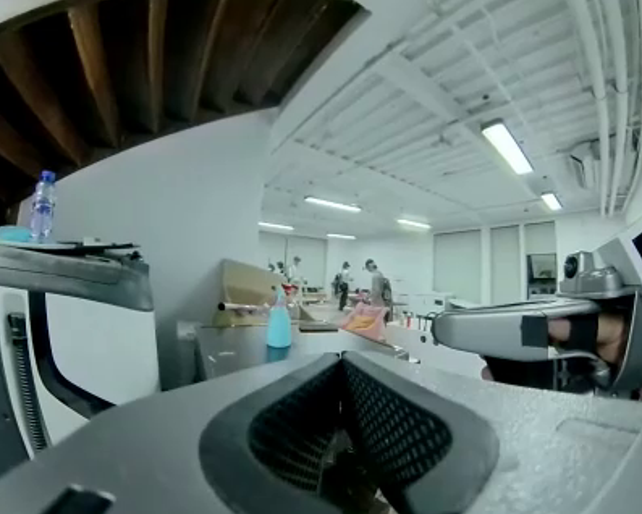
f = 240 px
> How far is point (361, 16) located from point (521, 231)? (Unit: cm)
513.2 centimetres
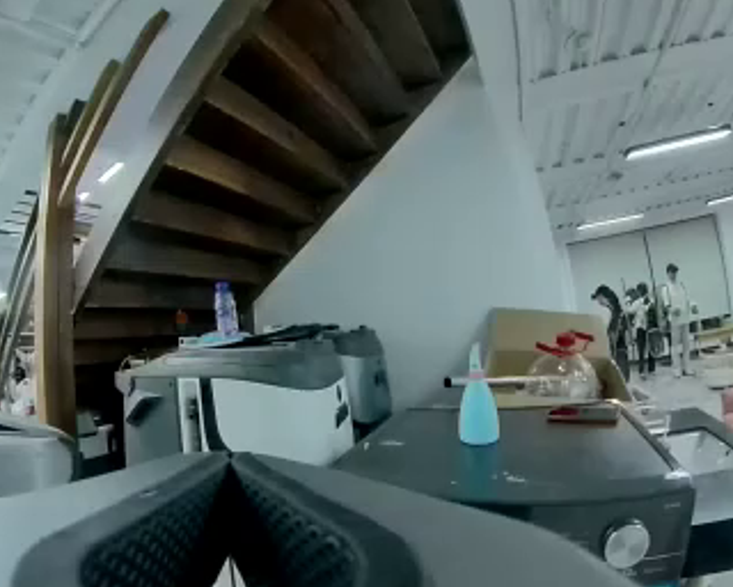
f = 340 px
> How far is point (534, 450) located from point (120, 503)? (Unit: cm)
76.3 centimetres
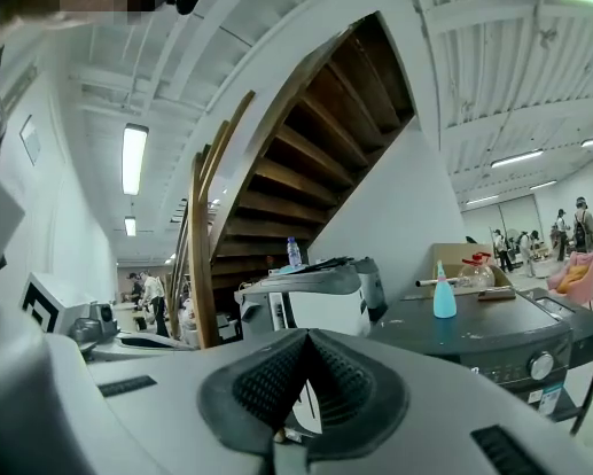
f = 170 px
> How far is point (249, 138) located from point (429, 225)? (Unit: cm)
194.8 centimetres
